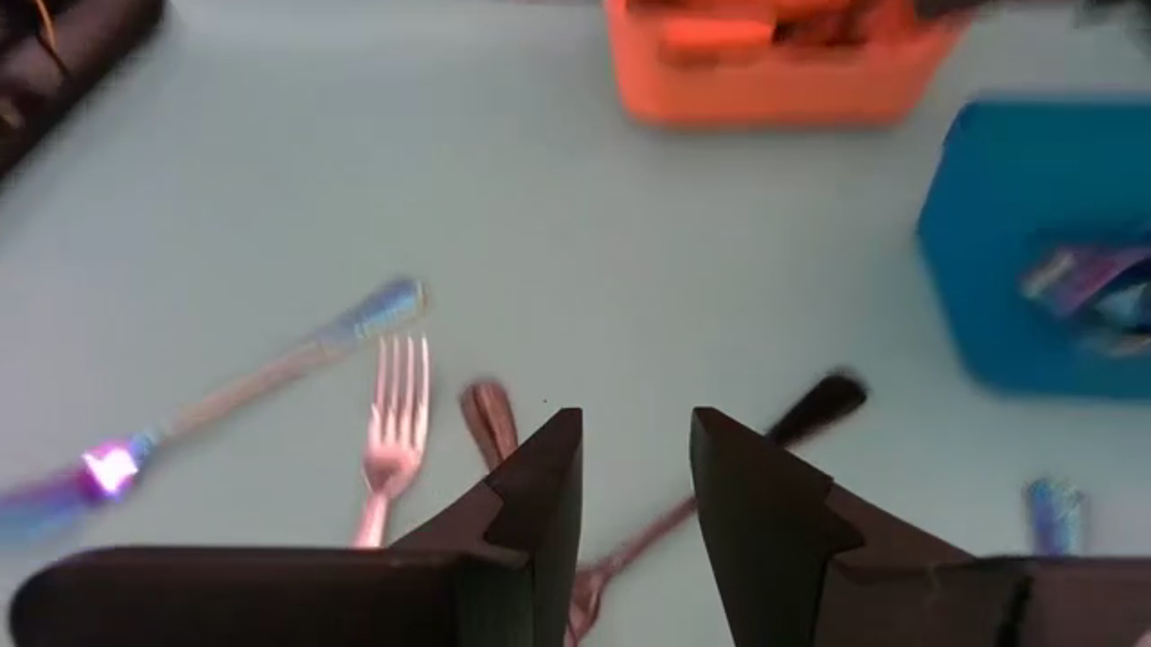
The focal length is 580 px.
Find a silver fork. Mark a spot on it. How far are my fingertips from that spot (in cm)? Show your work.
Where the fingertips would meet: pixel (634, 431), depth ≈ 11.0 cm
Silver fork: pixel (394, 425), depth ≈ 25.0 cm
Forward = object depth - fingertip depth = 25.0 - 11.0 = 14.0 cm
Right of the fingertips ≈ -9.0 cm
Down from the fingertips ≈ 2.2 cm
Distance = √(forward² + right² + down²) = √(14.0² + (-9.0)² + 2.2²) = 16.8 cm
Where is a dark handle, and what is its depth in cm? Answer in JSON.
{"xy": [817, 399], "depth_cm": 24.8}
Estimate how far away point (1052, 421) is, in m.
0.241
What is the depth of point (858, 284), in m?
0.285
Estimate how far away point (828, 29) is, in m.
0.387
